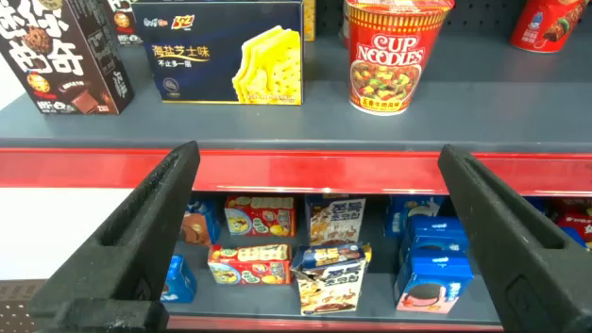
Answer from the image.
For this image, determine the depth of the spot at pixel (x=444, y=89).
35 cm
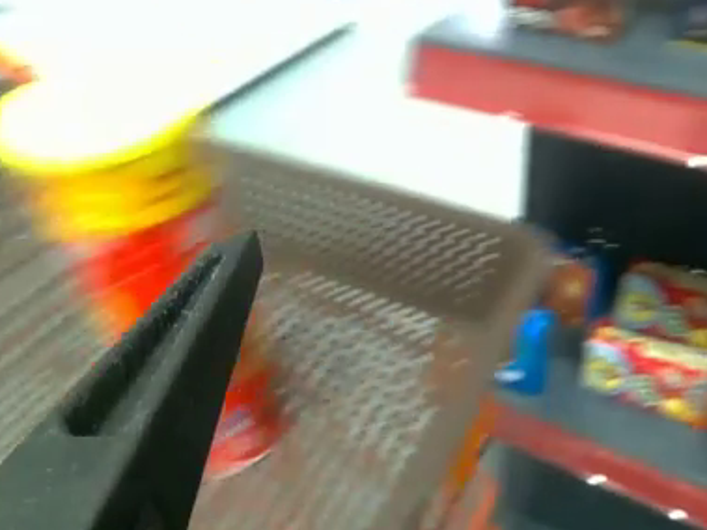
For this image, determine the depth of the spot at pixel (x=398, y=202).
39 cm
